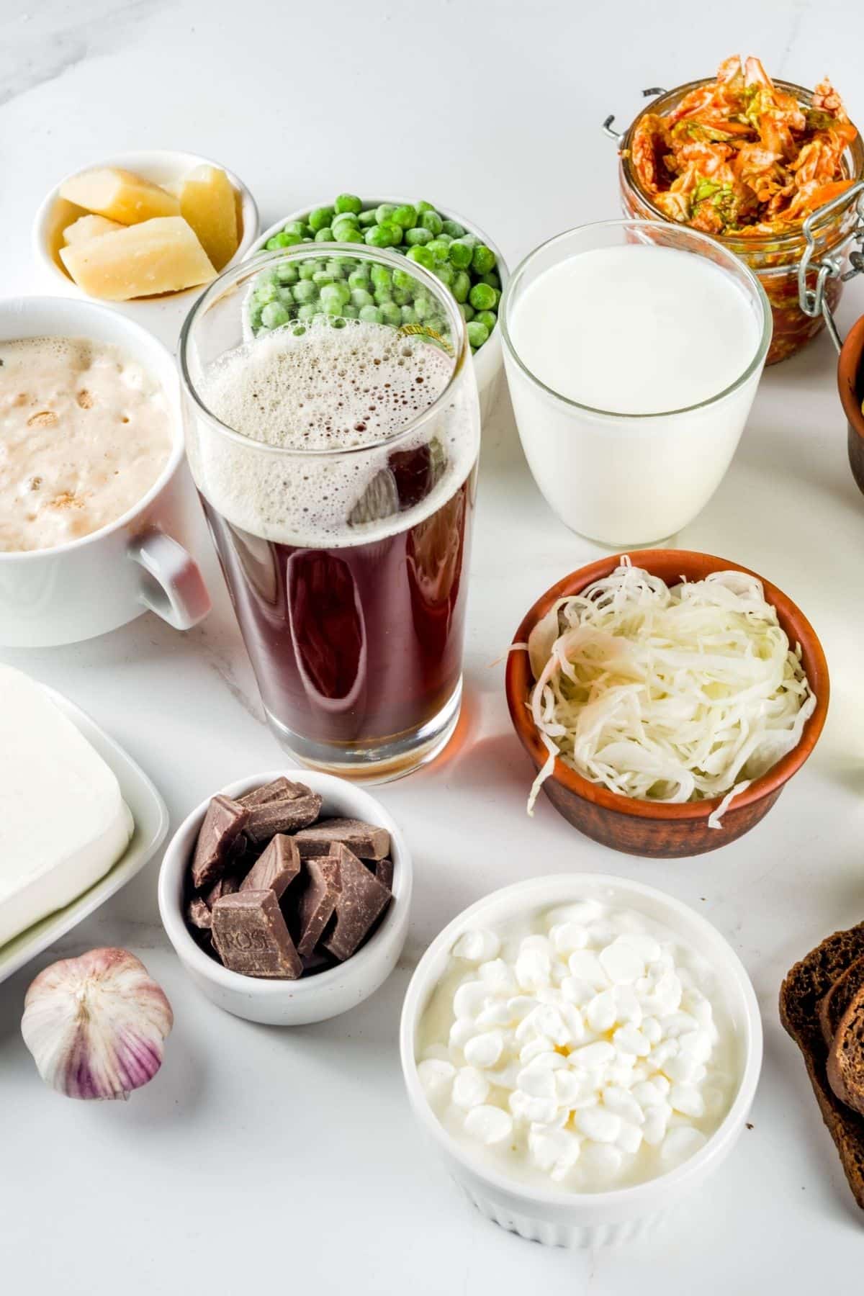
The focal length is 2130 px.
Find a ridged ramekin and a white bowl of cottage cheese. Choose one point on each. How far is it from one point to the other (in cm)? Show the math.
Ridged ramekin: at (557, 1203), depth ≈ 56.9 cm
White bowl of cottage cheese: at (579, 1055), depth ≈ 60.1 cm
Gap across the image ≈ 3.4 cm
Depth gap = 60.1 - 56.9 = 3.2 cm
Total distance = sqrt(gap across the image^2 + depth gap^2) = sqrt(3.4^2 + 3.2^2) = 4.7 cm
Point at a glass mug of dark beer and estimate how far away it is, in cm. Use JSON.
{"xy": [340, 492], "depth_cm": 58.9}
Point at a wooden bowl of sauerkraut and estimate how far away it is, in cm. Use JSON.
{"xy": [664, 700], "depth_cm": 66.5}
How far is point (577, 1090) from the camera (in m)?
0.593
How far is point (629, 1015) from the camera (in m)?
0.608
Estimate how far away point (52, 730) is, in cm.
65.3
